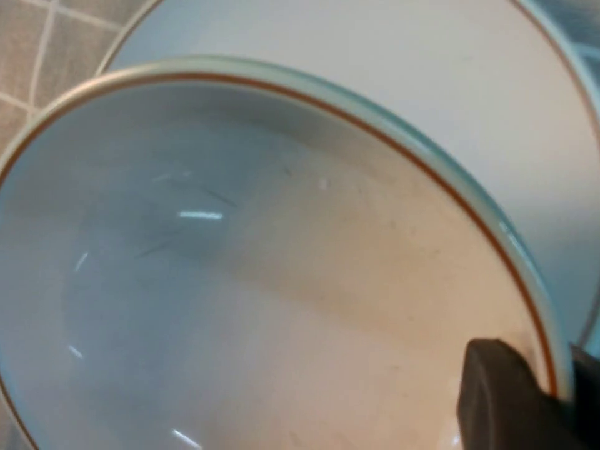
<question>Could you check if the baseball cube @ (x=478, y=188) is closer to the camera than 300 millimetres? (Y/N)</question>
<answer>I can't spot any baseball cube.</answer>
